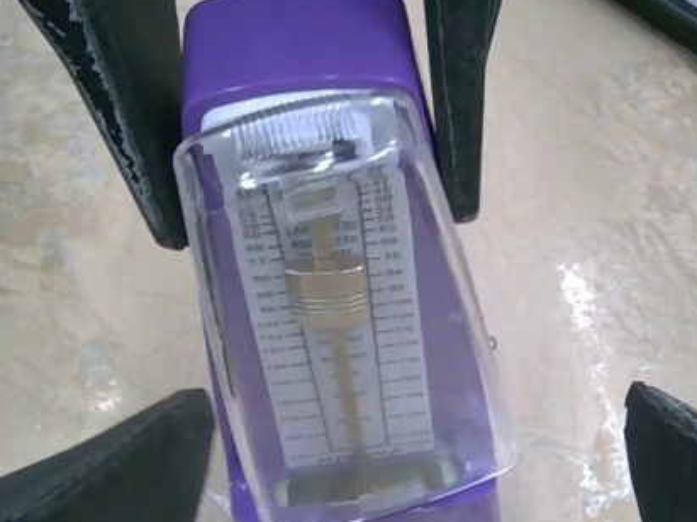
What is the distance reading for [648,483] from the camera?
4.97 inches

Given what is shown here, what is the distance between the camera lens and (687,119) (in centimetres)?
36.4

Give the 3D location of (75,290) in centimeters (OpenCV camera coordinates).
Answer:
(-11.9, 1.4, 33.5)

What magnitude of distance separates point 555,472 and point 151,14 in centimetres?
21.7

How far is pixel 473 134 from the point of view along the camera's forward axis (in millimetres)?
130

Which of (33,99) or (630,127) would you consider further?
(33,99)

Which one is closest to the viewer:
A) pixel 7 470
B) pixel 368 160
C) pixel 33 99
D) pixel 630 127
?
pixel 368 160

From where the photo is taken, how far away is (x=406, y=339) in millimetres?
148

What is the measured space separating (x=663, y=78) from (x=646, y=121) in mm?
33

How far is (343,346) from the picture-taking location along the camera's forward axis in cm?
14.7

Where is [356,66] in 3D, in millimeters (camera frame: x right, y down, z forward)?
(2, -31, 120)

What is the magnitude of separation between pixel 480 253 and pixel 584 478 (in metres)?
0.109

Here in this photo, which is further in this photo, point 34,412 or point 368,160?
point 34,412

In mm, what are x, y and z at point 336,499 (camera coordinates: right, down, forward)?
(-3, 59, 180)

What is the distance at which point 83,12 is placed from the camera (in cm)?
12.0

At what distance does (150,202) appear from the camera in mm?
139

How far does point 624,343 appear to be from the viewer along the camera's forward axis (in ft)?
0.990

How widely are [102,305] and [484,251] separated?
169 mm

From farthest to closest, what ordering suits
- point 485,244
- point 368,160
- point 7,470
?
point 485,244
point 7,470
point 368,160

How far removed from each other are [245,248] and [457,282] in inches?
1.65

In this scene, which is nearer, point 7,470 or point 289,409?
point 289,409

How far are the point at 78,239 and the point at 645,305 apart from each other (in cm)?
25.6

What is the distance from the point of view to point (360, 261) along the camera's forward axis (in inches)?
5.24
